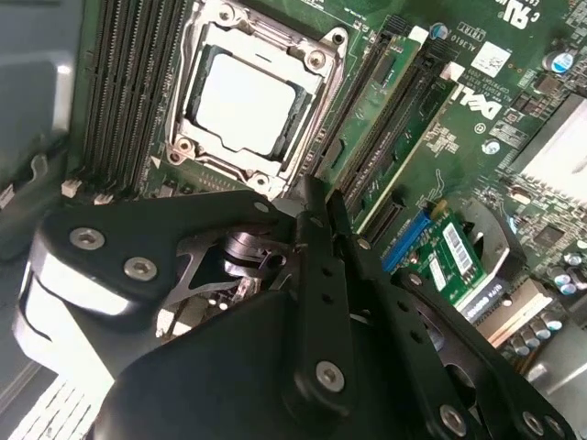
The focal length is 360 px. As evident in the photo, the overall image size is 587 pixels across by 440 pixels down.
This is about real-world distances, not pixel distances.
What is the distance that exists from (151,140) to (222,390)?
17.6 centimetres

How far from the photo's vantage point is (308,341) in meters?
0.071

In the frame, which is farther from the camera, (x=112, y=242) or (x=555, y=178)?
(x=555, y=178)

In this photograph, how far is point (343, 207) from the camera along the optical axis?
0.152 metres

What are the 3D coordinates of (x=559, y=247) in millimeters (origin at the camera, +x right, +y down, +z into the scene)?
(153, 17, 206)

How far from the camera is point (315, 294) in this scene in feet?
0.278

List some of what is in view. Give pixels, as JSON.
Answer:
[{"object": "ram", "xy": [362, 119]}]

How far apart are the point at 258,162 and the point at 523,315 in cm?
18.0

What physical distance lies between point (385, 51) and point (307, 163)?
68mm

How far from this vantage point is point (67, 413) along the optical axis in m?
0.191

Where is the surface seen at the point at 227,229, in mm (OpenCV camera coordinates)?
(-19, 4, 105)

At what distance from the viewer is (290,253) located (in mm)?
113

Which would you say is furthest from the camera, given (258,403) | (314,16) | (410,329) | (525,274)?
(525,274)

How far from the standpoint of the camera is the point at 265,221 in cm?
12.1

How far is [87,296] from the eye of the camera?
69 millimetres

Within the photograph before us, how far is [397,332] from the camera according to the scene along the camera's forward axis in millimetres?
85

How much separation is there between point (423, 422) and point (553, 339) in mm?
231

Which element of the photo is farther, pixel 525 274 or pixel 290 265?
pixel 525 274
